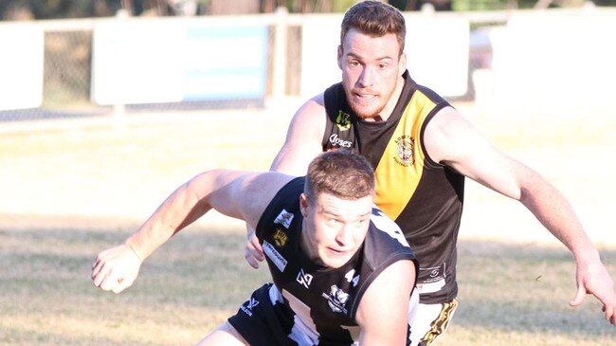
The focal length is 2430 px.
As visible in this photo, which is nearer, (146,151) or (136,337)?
(136,337)

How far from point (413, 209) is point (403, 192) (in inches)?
5.7

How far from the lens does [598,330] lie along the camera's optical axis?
591 inches

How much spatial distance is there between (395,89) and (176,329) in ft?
17.1

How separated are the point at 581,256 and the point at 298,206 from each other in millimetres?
1165

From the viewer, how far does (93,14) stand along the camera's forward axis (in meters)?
66.9

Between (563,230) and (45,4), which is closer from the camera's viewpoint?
(563,230)

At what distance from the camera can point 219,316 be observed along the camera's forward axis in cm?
1566

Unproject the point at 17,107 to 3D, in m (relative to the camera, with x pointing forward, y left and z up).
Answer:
(31.94, 3.82, 0.86)

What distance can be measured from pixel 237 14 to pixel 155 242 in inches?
1356

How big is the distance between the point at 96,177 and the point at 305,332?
21110 mm

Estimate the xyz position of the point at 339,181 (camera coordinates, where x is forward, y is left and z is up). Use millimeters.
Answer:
(8016, -105, -28)

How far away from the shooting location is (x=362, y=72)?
9781mm

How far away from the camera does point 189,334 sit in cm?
1466

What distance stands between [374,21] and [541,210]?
103 cm

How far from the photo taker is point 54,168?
102ft

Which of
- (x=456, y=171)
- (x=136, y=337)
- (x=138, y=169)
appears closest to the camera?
(x=456, y=171)

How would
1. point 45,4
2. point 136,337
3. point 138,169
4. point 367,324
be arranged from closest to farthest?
point 367,324, point 136,337, point 138,169, point 45,4

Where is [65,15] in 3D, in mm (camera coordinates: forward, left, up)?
(66687, 6643, 4316)

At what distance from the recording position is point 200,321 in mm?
15336

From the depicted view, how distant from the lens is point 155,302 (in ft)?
53.8

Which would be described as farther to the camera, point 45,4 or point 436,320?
point 45,4

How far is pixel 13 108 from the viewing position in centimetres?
3187
